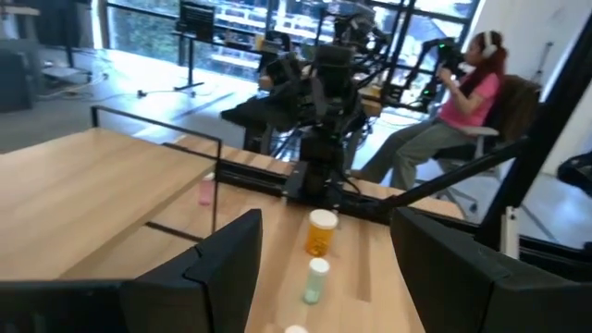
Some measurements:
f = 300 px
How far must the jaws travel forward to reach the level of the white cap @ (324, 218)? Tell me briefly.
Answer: Roughly 13.1 inches.
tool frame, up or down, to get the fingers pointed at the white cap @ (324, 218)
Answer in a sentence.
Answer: Move down.
